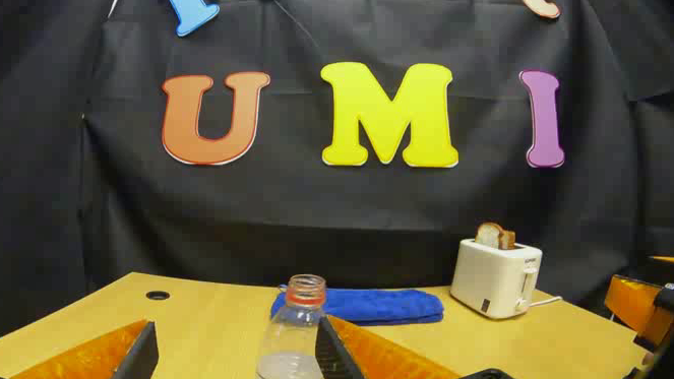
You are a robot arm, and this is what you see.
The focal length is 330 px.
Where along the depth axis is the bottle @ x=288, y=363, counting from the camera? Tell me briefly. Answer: The camera is separated from the bottle @ x=288, y=363 by 20.0 cm.
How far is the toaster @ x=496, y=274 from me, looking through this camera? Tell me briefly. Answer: The toaster @ x=496, y=274 appears at a camera distance of 57.7 cm.
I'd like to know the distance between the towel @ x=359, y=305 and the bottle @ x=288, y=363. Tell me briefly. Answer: Going straight from the towel @ x=359, y=305 to the bottle @ x=288, y=363 covers 40.2 cm.
